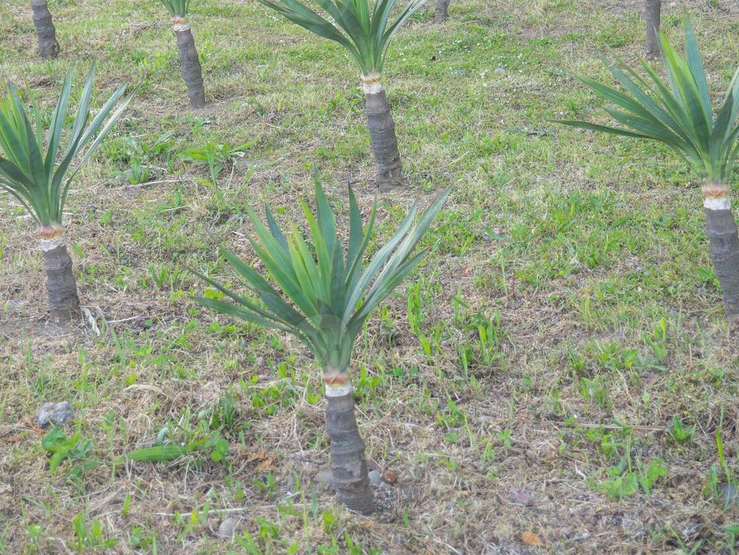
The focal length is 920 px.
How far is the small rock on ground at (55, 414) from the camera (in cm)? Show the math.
Edge pixels: (36, 416), (74, 413)
True size ≈ 11.0 cm
Apparent size = √((74 - 36)² + (416 - 413)²) = 38 px
Depth = focal length · true size / apparent size = 920 · 11.0 / 38 = 266.3 cm
